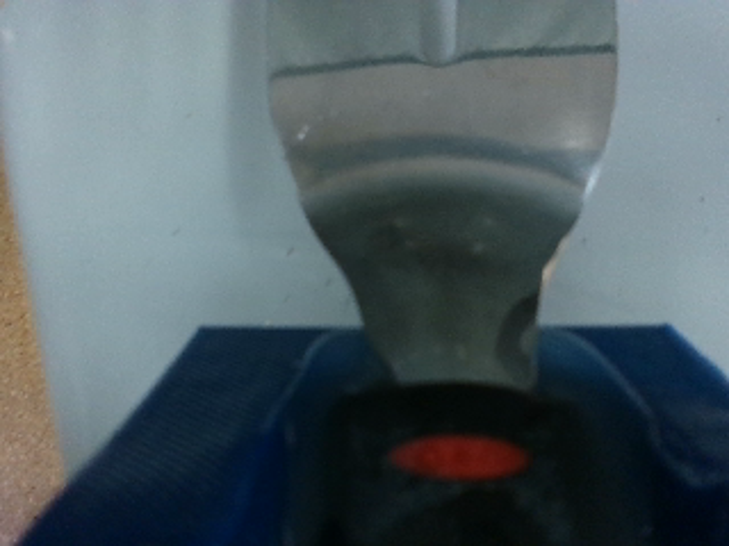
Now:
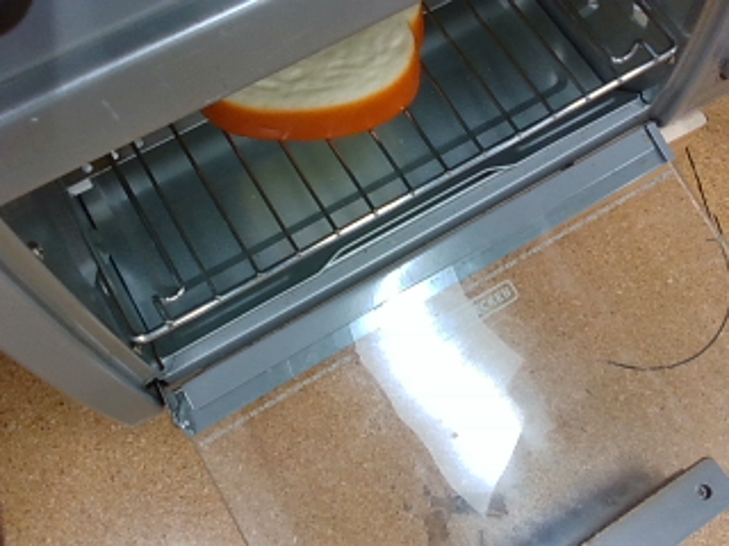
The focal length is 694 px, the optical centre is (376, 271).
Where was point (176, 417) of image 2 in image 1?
out of view
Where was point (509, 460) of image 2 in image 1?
out of view
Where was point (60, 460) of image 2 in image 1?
out of view
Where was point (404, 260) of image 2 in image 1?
out of view
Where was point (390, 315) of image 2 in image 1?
out of view
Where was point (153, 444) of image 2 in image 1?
out of view
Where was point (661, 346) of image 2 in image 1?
out of view
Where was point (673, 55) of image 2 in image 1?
out of view
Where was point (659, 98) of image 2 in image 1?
out of view
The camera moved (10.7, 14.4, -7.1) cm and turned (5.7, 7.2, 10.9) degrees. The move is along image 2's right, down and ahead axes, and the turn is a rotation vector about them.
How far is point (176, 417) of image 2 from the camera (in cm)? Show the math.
In image 1: out of view, so can't triangulate
Depth ≈ 31.6 cm
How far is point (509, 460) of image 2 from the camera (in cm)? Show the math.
In image 1: out of view, so can't triangulate
Depth ≈ 38.2 cm
